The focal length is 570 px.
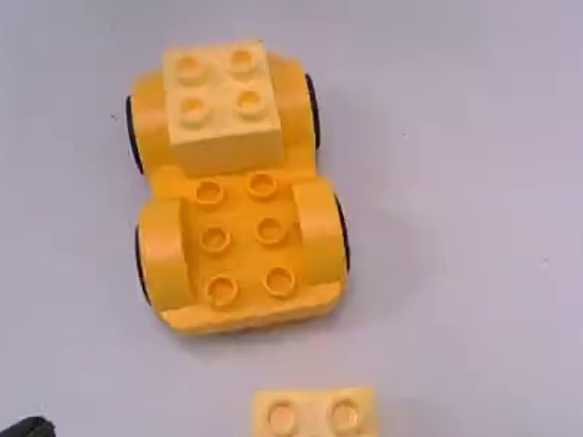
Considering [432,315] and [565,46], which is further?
[565,46]

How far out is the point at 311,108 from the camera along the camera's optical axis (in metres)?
0.181

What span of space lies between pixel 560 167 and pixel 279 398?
134 millimetres

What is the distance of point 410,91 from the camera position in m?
0.220

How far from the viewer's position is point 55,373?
0.557 ft

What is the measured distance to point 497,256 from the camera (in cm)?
18.5

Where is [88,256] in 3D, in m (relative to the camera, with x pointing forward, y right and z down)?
(0.188, -0.066, 0.013)

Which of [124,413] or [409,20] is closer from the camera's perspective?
[124,413]

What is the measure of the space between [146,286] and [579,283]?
0.137 metres

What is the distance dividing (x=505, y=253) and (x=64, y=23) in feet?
0.641

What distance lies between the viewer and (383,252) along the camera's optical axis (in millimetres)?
187

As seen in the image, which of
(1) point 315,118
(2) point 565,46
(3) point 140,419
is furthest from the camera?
(2) point 565,46

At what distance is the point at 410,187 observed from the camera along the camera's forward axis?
0.199 m

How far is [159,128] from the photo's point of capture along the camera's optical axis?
174 mm

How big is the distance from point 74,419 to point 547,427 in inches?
5.41

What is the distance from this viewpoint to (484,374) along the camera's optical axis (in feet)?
0.546

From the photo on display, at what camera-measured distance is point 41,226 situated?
19.3cm

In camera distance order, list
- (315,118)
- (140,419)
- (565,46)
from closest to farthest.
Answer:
(140,419) < (315,118) < (565,46)

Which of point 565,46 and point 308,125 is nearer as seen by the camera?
point 308,125

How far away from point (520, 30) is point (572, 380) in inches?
5.81

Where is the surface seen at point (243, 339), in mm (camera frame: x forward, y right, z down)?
(173, -14, 37)

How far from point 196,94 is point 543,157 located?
0.417ft

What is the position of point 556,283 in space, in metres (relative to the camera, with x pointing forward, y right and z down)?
(0.180, 0.087, 0.022)
